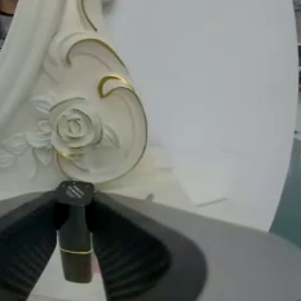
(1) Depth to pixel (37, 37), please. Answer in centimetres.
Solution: The depth is 14.8 centimetres.
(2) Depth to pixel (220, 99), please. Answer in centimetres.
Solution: The depth is 28.1 centimetres.
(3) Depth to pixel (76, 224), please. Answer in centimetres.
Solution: The depth is 10.7 centimetres.
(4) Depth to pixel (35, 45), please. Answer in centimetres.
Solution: The depth is 15.2 centimetres.
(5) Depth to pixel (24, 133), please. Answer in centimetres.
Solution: The depth is 20.0 centimetres.
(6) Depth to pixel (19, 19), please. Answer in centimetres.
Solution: The depth is 13.4 centimetres.
